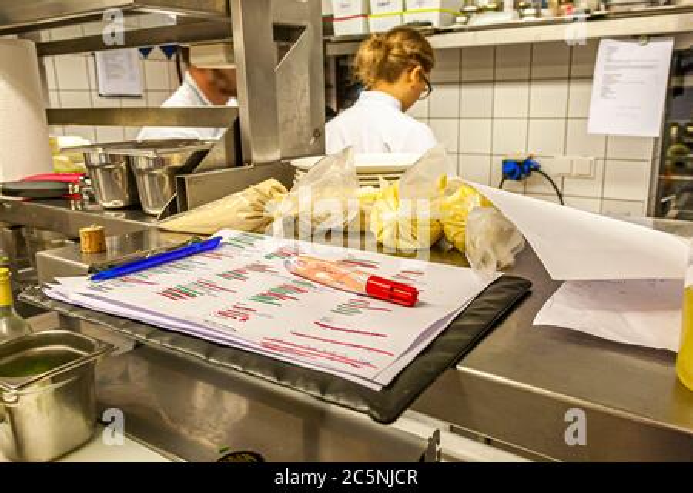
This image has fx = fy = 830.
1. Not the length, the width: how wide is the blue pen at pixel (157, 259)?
1.1cm
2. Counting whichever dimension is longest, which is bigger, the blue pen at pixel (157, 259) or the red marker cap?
the blue pen
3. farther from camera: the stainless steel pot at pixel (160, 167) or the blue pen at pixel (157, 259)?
the stainless steel pot
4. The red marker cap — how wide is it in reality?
1.8cm
